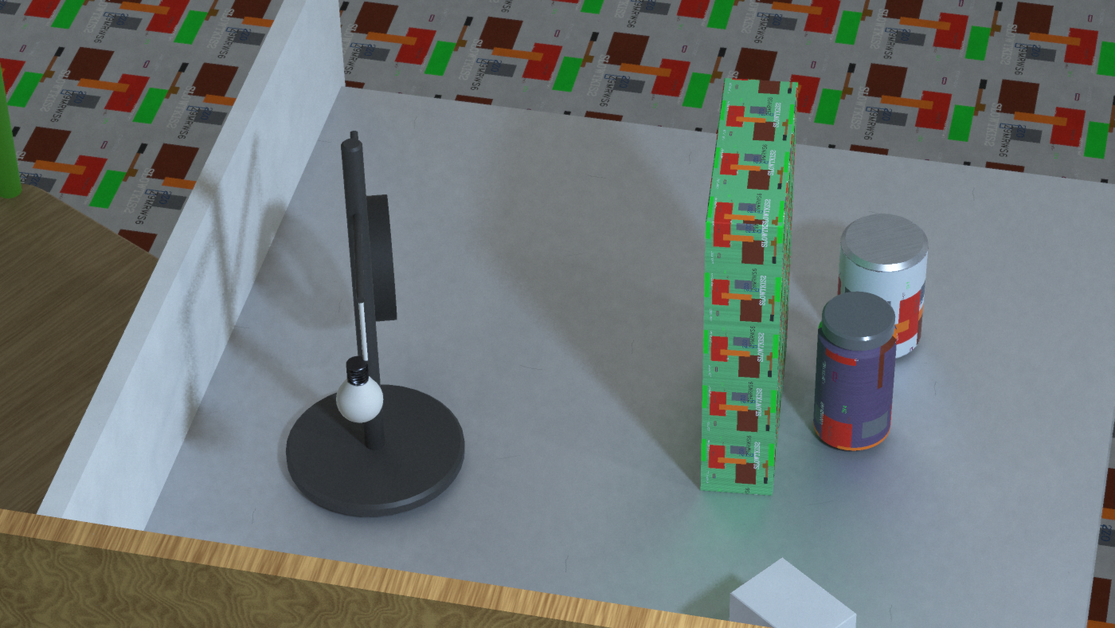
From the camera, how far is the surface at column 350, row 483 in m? 2.59
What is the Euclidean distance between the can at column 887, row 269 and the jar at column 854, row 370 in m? 0.12
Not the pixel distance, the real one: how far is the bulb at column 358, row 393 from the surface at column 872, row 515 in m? 0.45
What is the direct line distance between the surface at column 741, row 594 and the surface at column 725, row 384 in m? 0.19
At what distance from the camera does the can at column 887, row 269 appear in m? 2.63
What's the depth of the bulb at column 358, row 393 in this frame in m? 2.41
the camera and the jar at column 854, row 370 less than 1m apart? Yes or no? No.
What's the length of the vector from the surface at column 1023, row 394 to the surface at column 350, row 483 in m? 0.58
